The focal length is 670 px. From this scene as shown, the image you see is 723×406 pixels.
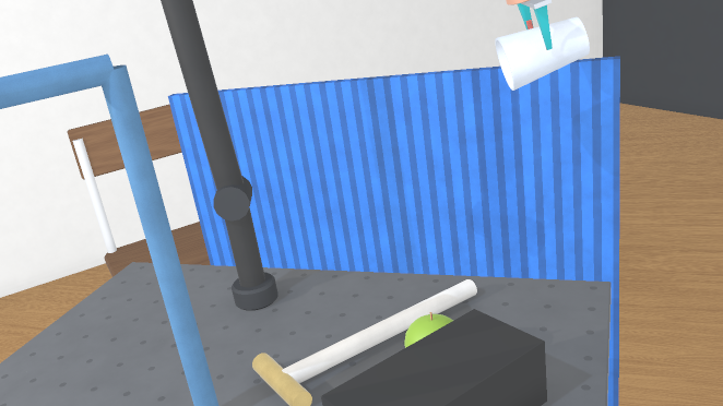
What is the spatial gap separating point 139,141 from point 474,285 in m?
0.55

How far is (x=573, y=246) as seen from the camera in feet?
4.05

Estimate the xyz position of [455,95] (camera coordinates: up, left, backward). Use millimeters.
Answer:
(188, -165, -1195)

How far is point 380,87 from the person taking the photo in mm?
1234

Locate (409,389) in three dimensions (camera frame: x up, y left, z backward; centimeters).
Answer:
(-18.7, -4.7, -67.6)

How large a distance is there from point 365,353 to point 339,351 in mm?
44

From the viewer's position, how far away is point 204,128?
933 mm

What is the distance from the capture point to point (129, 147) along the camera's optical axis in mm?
593

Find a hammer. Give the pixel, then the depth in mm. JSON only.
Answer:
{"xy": [351, 347], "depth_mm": 865}

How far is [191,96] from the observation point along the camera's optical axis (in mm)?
920

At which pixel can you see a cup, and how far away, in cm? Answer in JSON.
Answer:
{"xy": [535, 54], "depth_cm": 91.8}

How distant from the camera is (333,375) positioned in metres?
0.85

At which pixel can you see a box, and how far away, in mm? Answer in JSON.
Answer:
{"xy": [435, 402], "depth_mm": 652}

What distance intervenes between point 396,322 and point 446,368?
0.21 meters

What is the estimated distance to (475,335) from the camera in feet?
2.45

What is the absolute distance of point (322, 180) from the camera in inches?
53.20

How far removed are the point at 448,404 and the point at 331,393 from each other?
119mm
